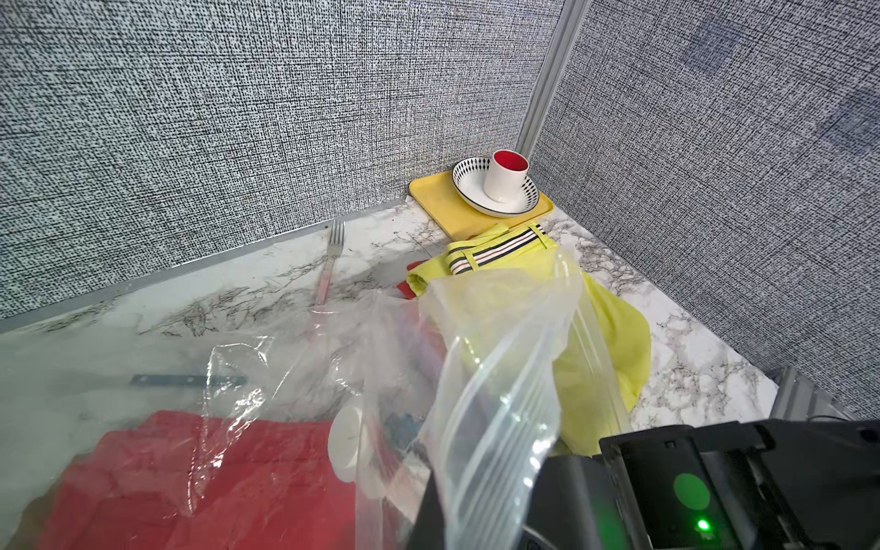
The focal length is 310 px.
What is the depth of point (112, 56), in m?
0.319
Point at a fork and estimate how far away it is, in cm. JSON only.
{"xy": [337, 230], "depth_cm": 54.1}
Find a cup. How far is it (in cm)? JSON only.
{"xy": [508, 165], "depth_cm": 68.4}
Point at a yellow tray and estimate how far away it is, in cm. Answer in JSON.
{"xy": [462, 222], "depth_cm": 62.9}
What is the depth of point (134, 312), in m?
0.393
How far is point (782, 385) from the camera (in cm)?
54.3
